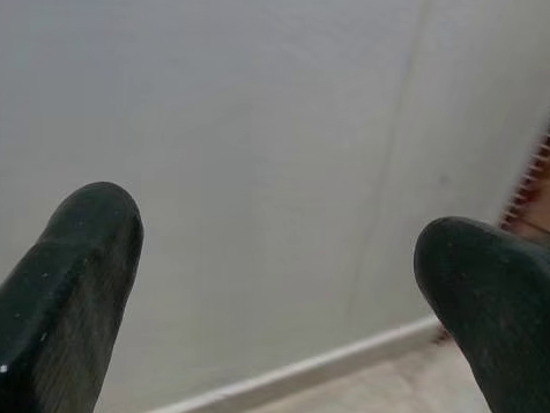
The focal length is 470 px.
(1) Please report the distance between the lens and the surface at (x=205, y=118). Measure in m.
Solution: 0.490 meters
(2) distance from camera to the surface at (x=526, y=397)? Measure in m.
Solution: 0.073 meters
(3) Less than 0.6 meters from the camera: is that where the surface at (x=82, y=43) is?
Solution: Yes
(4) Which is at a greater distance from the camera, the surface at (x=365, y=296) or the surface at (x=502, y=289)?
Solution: The surface at (x=365, y=296)
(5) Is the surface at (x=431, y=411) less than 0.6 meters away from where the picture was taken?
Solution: No
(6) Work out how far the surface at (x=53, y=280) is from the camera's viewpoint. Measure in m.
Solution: 0.064 meters
